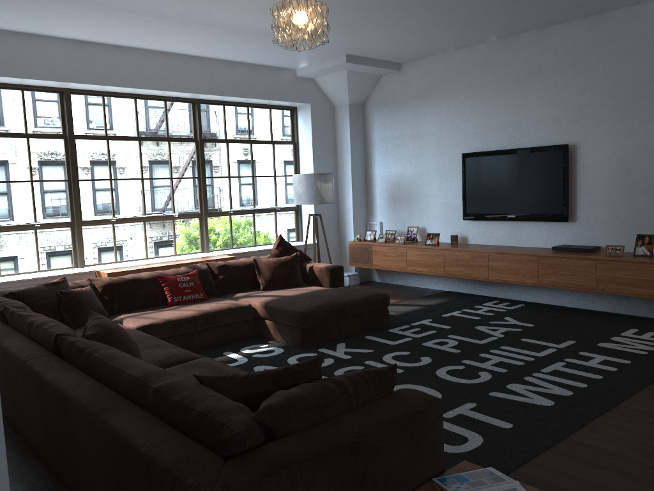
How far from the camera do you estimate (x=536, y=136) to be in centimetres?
623

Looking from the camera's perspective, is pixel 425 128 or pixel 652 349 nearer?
pixel 652 349

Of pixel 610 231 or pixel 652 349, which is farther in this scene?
pixel 610 231

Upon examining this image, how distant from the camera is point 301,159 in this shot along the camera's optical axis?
26.6ft

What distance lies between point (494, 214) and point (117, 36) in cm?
453

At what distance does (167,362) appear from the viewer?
356 centimetres

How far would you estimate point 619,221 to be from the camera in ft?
18.6

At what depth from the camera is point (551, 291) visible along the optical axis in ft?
20.6

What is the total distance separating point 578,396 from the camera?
359 cm

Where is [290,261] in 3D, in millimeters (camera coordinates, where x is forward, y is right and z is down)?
(6126, -397, 169)

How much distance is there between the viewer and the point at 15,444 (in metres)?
3.24

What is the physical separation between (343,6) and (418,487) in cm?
423

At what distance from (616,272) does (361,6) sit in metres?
3.39

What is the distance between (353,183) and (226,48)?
263cm

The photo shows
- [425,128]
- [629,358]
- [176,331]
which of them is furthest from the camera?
[425,128]

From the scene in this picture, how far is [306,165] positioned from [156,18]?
3.28m

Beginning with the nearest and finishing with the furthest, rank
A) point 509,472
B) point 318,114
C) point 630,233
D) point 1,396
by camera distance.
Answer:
point 509,472, point 1,396, point 630,233, point 318,114

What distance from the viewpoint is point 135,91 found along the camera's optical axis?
640 centimetres

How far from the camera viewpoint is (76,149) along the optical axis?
6163 mm

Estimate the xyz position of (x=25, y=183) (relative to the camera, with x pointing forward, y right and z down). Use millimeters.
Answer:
(5840, -3111, -642)

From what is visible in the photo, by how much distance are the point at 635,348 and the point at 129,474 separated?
4.08 metres

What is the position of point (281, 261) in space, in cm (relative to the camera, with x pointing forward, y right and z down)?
(609, -49, 17)
